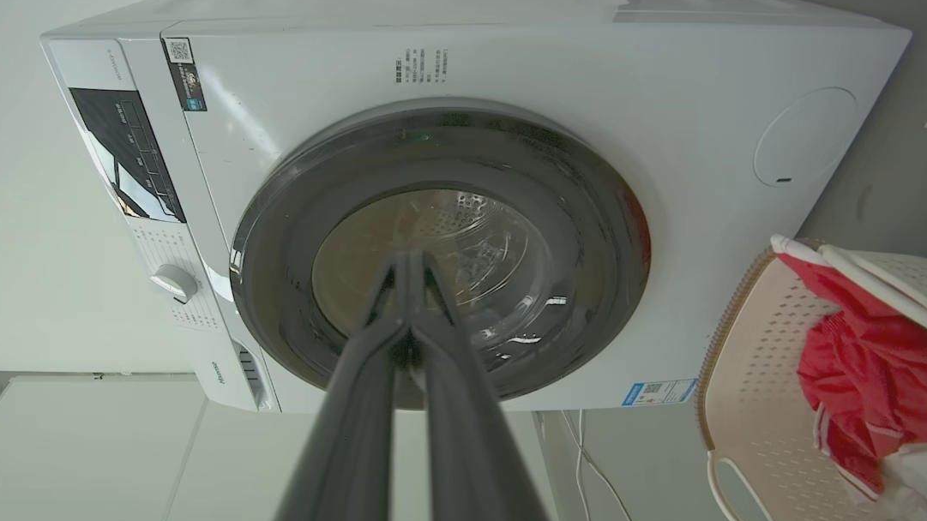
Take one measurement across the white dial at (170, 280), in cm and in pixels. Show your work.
Physical size ≈ 5.3 cm
Opposite edges: (156, 271), (192, 295)
Size in pixels = √((192 - 156)² + (295 - 271)²) = 43 px
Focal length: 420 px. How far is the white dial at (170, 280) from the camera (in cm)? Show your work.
Depth = focal length × physical size / size in pixels = 420 × 5.3 / 43 = 51.8 cm
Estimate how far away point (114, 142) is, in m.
0.431
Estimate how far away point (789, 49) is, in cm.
37.5
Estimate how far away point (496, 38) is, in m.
0.365
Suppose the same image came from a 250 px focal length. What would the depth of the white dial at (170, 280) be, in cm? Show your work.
Depth = focal length × physical size / size in pixels = 250 × 5.3 / 43 = 30.8 cm
